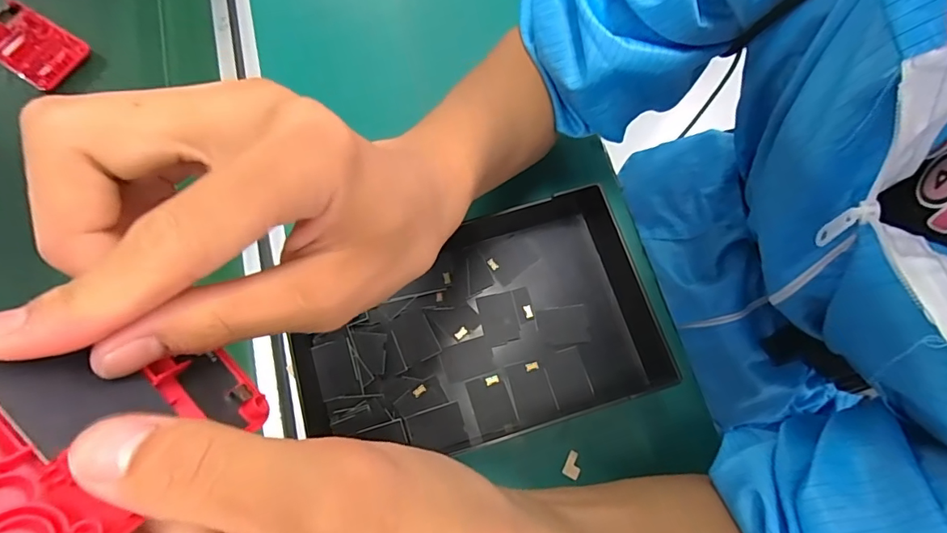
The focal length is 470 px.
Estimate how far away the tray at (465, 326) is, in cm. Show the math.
Endpoints: (297, 388), (638, 282)
Real span: about 28.6 cm
Span in pixels = sqrt((638 - 297)^2 + (388 - 282)^2) = 357 px
Distance = focal length * real span / span in pixels = 470 * 28.6 / 357 = 37.7 cm
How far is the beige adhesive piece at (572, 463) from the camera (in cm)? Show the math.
Endpoints: (577, 452), (567, 477)
Real span: about 2.1 cm
Span in pixels = sqrt((577 - 567)^2 + (477 - 452)^2) = 27 px
Distance = focal length * real span / span in pixels = 470 * 2.1 / 27 = 36.6 cm
